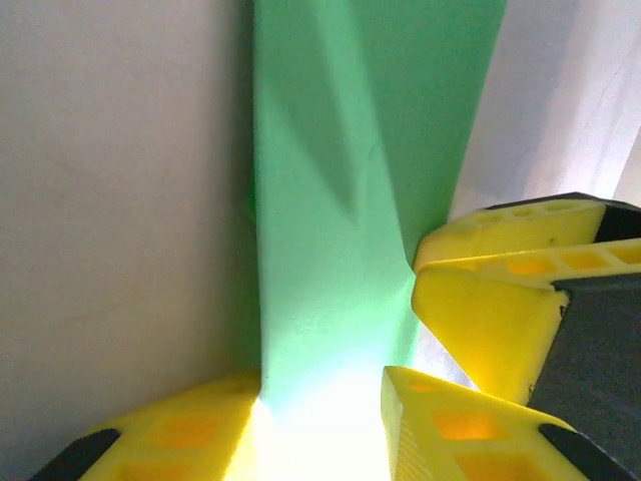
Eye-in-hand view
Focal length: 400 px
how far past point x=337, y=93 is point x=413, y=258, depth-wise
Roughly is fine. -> 6 centimetres
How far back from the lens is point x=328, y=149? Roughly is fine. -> 9 centimetres
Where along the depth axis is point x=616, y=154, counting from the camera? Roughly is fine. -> 41 centimetres
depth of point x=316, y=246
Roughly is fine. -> 10 centimetres
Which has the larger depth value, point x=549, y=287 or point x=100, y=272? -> point x=549, y=287
